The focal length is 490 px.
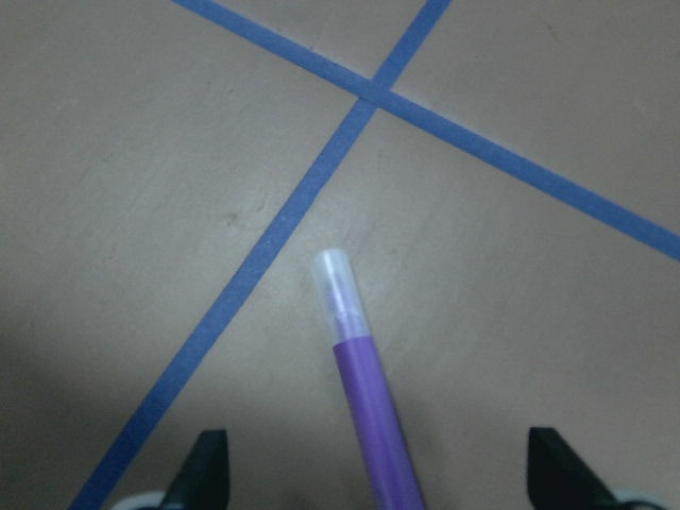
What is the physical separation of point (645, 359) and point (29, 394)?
0.235m

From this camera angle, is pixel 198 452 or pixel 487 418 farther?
pixel 487 418

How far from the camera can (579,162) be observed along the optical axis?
0.205 metres

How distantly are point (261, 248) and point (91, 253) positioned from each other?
2.86 inches

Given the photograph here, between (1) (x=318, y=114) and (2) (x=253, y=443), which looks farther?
(1) (x=318, y=114)

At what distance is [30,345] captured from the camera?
19.7 centimetres

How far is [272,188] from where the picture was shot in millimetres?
211

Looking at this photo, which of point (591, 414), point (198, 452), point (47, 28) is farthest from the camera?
point (47, 28)

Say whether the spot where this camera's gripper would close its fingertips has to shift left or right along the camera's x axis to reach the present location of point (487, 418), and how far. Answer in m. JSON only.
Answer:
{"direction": "right", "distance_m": 0.040}

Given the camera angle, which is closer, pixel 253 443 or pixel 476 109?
pixel 253 443

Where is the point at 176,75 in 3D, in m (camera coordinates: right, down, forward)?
(-0.079, -0.084, 0.231)

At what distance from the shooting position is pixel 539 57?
0.221 meters

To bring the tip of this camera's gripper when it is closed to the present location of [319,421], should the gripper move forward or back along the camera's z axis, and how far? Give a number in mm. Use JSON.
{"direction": "forward", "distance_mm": 21}

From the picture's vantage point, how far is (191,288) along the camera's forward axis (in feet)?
0.656

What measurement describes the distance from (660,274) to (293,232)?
14.5 centimetres

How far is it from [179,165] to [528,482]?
18.1 centimetres

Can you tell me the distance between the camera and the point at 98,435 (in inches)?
7.29

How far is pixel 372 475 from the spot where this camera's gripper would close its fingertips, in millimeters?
21

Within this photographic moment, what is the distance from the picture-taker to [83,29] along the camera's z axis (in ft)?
0.796

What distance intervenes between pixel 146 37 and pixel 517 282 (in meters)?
0.207

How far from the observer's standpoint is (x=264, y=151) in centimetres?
21.6

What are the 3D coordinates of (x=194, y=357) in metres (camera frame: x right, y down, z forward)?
(-0.058, 0.040, 0.191)

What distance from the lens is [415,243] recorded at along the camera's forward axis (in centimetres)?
19.9

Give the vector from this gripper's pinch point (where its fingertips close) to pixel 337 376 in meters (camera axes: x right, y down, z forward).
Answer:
(-0.015, -0.012, 0.026)

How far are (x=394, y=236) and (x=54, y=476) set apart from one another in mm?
158

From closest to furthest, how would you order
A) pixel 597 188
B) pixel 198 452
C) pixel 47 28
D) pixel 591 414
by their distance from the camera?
pixel 198 452 < pixel 591 414 < pixel 597 188 < pixel 47 28

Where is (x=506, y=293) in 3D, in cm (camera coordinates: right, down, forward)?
(6.3, 1.5, 19.1)
